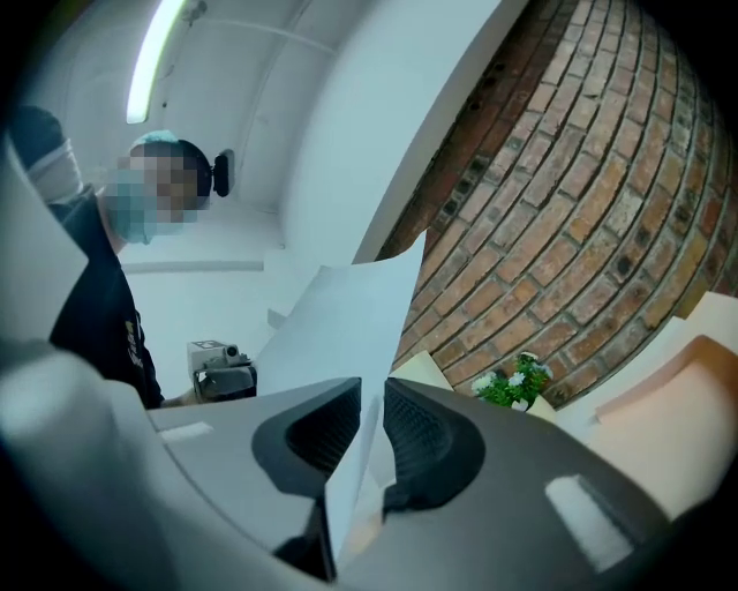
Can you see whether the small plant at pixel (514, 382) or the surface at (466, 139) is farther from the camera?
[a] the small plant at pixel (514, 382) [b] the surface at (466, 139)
[b] the surface at (466, 139)
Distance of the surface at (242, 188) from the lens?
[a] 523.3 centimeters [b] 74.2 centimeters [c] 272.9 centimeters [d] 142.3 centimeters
[d] 142.3 centimeters
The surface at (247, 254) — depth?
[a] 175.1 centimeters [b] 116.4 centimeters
[b] 116.4 centimeters
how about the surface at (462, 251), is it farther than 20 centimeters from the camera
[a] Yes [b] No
[a] Yes
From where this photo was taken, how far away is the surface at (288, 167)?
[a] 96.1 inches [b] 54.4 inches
[b] 54.4 inches
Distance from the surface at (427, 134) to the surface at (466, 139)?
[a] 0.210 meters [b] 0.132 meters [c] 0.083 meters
[b] 0.132 meters
